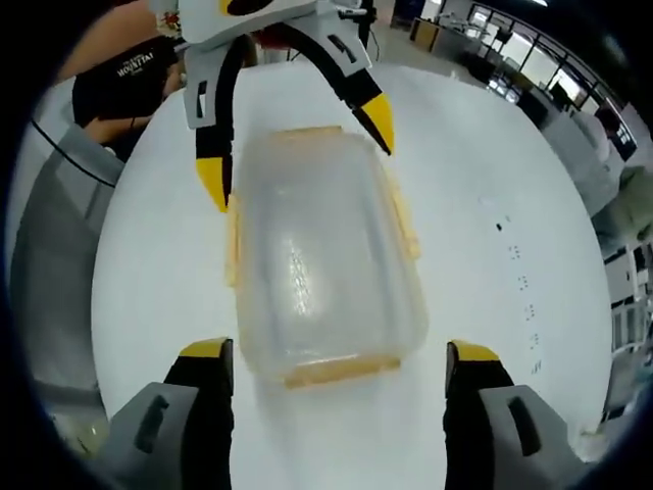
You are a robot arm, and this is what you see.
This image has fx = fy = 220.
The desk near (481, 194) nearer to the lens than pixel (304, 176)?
No.

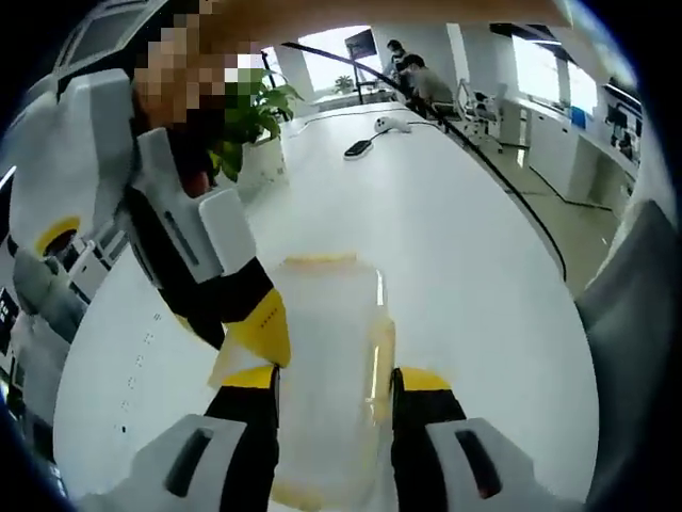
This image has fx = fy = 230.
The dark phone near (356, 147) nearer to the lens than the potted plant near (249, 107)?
No.

